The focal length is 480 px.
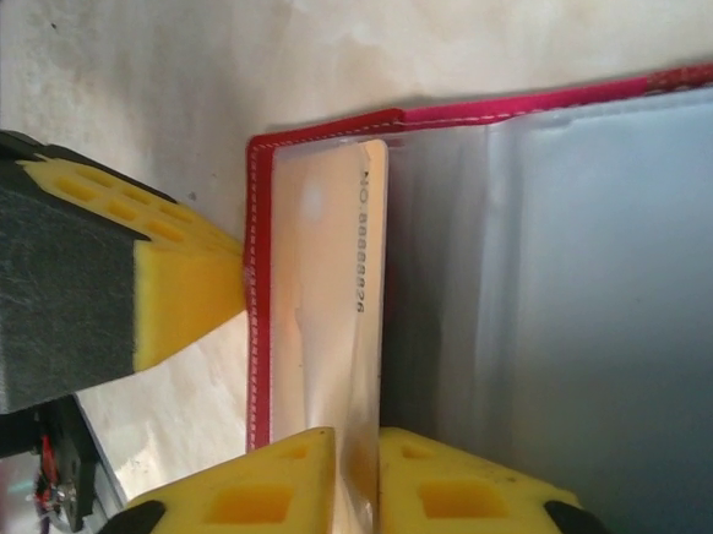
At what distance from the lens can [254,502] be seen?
0.071 m

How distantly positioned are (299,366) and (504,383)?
4.5cm

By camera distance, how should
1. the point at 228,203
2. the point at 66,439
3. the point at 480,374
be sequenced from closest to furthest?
the point at 480,374
the point at 228,203
the point at 66,439

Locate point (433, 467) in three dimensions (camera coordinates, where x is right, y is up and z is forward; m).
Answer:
(0.012, -0.031, 0.074)

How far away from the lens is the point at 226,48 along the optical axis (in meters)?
0.152

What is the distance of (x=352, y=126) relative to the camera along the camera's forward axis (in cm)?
11.1

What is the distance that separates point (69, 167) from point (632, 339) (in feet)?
0.455

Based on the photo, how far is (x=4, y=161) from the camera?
0.115m

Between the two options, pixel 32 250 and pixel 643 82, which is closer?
pixel 643 82

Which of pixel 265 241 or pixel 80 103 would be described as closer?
pixel 265 241

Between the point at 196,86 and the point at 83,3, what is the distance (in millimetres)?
150

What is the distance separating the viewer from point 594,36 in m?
0.073

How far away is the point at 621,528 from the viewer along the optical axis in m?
0.074

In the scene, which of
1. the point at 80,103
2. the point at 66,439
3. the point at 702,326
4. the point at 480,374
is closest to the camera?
the point at 702,326

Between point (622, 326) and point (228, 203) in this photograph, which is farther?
point (228, 203)

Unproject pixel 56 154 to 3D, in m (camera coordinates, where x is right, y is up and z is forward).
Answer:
(-0.085, 0.032, 0.135)

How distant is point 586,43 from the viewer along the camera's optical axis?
74 millimetres

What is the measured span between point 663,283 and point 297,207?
0.073 meters

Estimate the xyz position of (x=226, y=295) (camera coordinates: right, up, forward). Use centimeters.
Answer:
(-3.7, -0.8, 13.6)

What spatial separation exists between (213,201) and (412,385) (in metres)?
0.097

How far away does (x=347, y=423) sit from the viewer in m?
0.090

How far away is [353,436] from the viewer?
0.088 m
